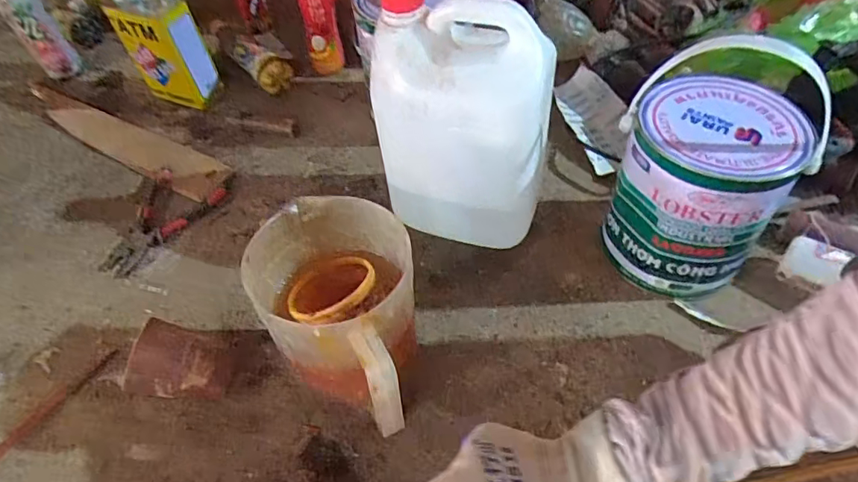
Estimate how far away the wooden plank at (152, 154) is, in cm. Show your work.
Edge pixels: (48, 110), (217, 186)
True size across the view ≈ 29.5 cm
Size in the image = √((217 - 48)² + (186 - 110)²) = 185 px
Focal length ≈ 540 px
Depth = focal length × true size / size in the image = 540 × 29.5 / 185 = 86.1 cm
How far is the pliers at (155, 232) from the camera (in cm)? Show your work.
Edge pixels: (103, 272), (230, 173)
True size across the view ≈ 22.4 cm
Size in the image = √((230 - 103)² + (272 - 173)²) = 161 px
Depth = focal length × true size / size in the image = 540 × 22.4 / 161 = 75.1 cm
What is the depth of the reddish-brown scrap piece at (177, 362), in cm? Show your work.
Edge pixels: (127, 360), (232, 360)
True size across the view ≈ 11.3 cm
Size in the image = 232 - 127 = 105 px
Depth = focal length × true size / size in the image = 540 × 11.3 / 105 = 58.1 cm
